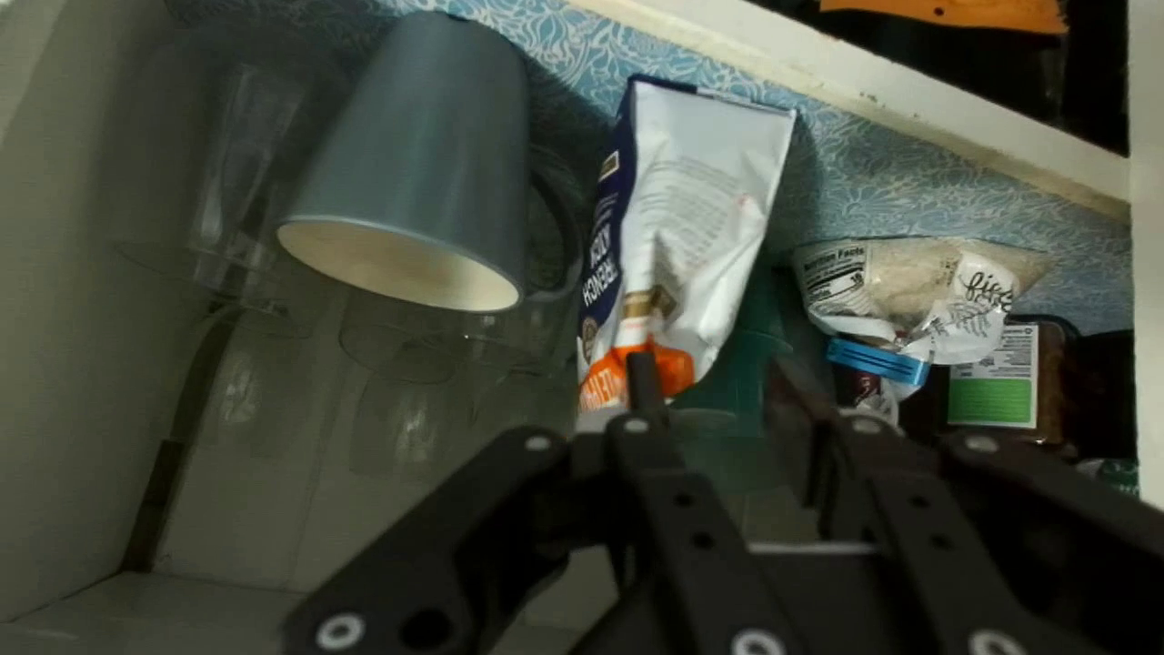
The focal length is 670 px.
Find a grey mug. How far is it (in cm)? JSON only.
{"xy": [417, 164], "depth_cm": 23.6}
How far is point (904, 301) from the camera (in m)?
0.37
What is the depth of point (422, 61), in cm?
25.2
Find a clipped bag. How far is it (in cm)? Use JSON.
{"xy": [910, 282], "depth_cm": 35.8}
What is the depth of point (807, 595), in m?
0.09
